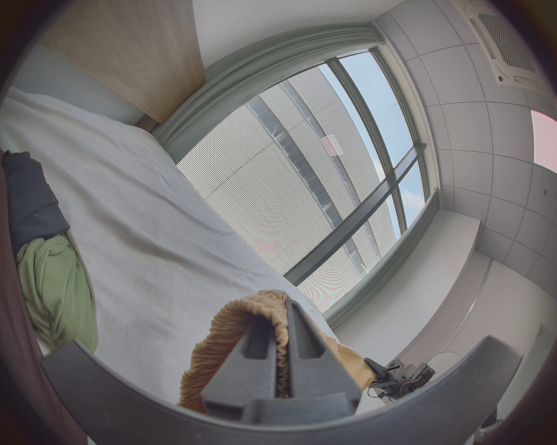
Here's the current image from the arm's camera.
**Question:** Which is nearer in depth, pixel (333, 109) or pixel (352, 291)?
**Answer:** Pixel (333, 109).

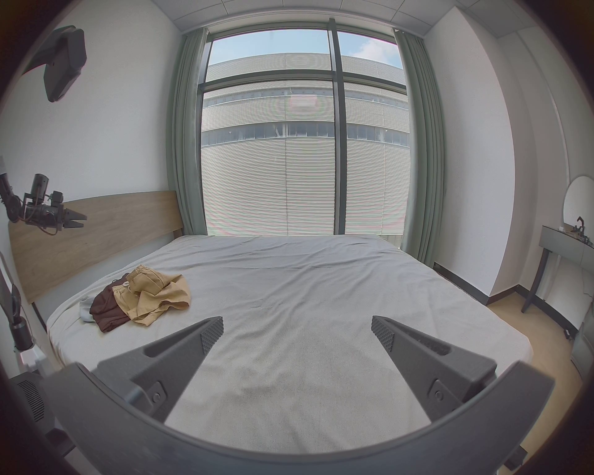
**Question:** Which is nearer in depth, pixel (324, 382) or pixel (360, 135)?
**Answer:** Pixel (324, 382).

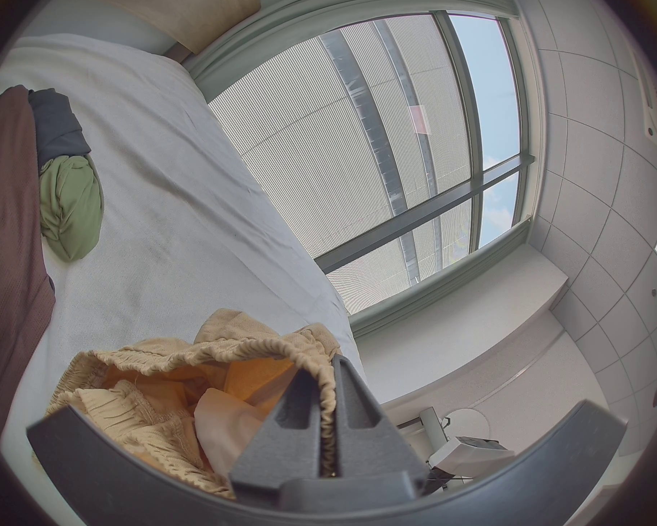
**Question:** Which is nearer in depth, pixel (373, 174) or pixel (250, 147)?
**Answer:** Pixel (250, 147).

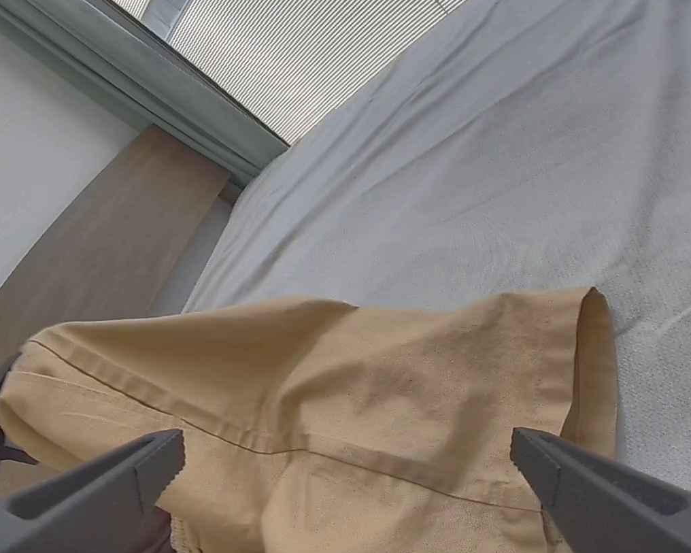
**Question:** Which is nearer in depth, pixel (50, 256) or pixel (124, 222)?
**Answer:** Pixel (50, 256).

